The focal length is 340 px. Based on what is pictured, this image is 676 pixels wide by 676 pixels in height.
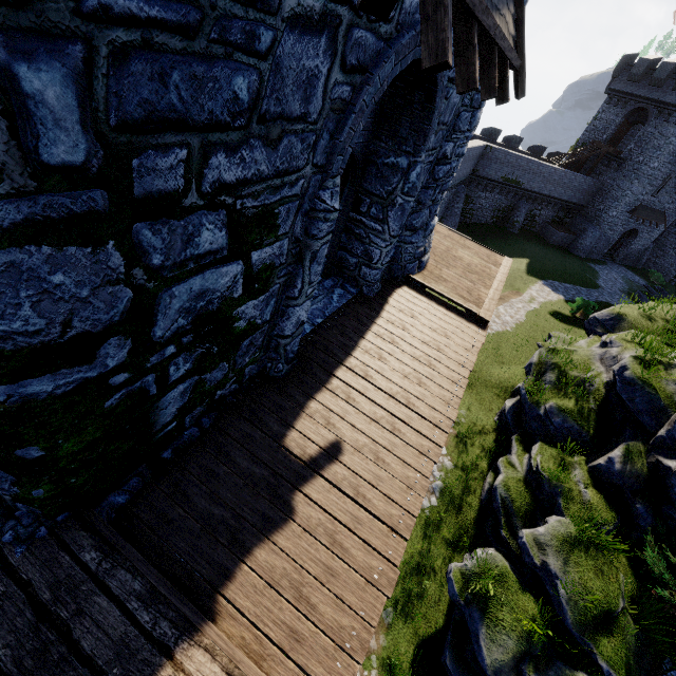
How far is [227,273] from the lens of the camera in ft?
10.3

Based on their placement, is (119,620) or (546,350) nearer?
(119,620)

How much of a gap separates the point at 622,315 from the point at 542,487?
10036mm

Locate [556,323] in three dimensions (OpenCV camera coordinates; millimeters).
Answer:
(14439, -944, 22375)

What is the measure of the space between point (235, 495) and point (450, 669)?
736 cm

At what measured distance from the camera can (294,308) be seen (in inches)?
180

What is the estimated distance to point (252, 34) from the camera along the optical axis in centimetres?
206

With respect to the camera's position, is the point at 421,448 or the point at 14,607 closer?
the point at 14,607

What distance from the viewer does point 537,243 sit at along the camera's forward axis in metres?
36.7

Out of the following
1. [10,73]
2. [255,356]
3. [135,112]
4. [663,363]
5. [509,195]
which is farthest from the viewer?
[509,195]

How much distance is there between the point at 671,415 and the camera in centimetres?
944

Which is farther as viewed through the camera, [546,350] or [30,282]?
[546,350]

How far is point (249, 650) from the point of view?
2.96 metres

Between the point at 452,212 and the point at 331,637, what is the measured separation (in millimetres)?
35795

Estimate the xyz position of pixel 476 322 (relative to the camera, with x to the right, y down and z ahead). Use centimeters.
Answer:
(344, -38, 837)

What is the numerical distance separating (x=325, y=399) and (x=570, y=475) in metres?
8.56

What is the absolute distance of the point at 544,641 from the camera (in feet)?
23.9

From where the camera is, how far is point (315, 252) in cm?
409

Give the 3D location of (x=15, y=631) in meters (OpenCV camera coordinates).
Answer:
(-2.47, 2.24, 2.58)

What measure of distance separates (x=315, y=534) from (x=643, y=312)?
61.7 ft

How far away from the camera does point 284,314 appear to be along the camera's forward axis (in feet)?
15.2

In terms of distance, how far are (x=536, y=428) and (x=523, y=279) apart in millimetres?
20635

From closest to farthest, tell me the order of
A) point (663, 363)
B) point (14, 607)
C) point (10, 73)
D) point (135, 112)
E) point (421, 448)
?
point (10, 73) → point (135, 112) → point (14, 607) → point (421, 448) → point (663, 363)
